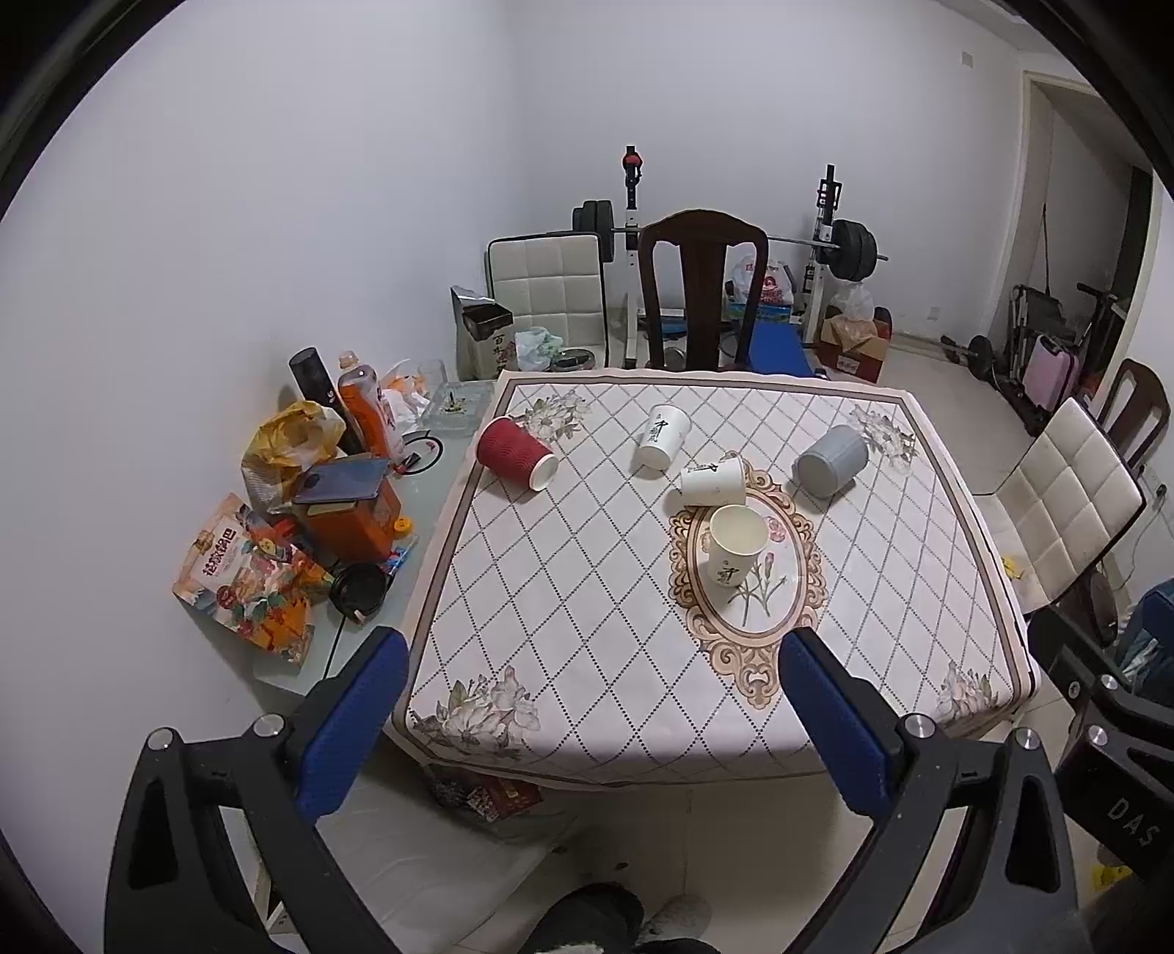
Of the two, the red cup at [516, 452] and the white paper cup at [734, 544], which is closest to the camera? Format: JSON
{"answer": "white paper cup"}

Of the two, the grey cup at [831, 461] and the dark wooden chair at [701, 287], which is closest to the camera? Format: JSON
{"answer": "grey cup"}

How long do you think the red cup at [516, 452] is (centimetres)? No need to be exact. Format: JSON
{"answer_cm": 13}

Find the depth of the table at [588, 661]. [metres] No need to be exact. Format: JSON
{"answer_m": 0.50}

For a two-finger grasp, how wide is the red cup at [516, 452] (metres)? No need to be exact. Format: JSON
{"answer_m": 0.08}

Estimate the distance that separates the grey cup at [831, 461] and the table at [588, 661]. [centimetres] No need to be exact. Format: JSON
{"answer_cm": 44}

